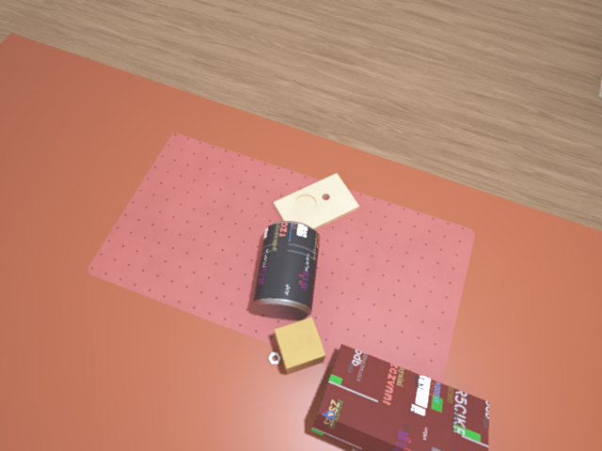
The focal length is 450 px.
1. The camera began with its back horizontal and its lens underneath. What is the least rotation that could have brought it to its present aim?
26°
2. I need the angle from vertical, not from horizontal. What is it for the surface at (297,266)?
68°
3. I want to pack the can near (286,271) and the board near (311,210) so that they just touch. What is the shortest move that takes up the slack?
0.5 cm
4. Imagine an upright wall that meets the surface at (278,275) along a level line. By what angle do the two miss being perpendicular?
11°
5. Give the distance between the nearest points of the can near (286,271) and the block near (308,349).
0.6 cm
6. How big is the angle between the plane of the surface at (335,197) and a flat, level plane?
1°
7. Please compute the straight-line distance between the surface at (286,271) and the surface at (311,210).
14.3 cm
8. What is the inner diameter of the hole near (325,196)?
1.2 cm
